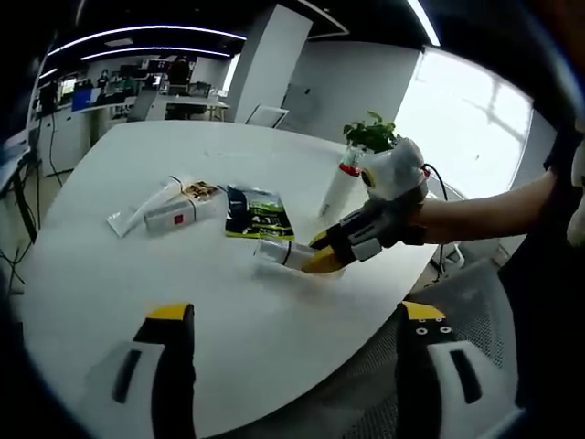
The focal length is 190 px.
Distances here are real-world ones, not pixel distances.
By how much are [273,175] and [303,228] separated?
0.23 m

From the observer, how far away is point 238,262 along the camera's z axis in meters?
0.25

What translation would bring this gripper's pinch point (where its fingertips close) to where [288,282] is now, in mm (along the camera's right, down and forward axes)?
(-8, 36, 130)

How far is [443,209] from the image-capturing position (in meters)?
0.19

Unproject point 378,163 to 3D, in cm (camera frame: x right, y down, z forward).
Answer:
(9.4, -6.3, 19.9)

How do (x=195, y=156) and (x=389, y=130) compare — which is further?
(x=389, y=130)

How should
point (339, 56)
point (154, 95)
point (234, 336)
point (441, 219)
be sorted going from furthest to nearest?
1. point (339, 56)
2. point (154, 95)
3. point (441, 219)
4. point (234, 336)

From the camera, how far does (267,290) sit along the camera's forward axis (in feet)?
0.77

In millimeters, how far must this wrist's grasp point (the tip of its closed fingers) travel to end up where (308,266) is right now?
110

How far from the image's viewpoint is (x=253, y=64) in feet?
6.74

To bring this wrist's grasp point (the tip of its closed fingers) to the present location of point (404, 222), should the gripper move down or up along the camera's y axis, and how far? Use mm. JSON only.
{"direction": "up", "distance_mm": 46}

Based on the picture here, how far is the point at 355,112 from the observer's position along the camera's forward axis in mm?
2515

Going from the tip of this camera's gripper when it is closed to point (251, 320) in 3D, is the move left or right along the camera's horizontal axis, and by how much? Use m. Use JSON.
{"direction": "left", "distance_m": 0.047}

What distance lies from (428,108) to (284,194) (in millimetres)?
2581

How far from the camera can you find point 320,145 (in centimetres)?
115.9

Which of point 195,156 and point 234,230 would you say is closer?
point 234,230

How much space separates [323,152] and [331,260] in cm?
90.0

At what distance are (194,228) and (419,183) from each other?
319 mm

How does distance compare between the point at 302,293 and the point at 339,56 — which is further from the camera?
the point at 339,56

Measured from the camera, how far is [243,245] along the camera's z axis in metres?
0.28

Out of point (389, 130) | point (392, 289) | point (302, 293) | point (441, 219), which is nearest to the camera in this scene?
point (441, 219)

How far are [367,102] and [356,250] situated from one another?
9.582 ft

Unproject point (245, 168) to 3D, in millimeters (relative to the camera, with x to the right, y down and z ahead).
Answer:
(-141, -139, 510)

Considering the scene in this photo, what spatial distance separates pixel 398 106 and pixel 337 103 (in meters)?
1.02

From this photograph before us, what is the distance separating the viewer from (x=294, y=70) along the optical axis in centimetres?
314.6

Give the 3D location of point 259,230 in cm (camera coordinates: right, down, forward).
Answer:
(-6.2, 2.0, 31.9)

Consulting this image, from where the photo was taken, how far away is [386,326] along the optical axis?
9.68 inches
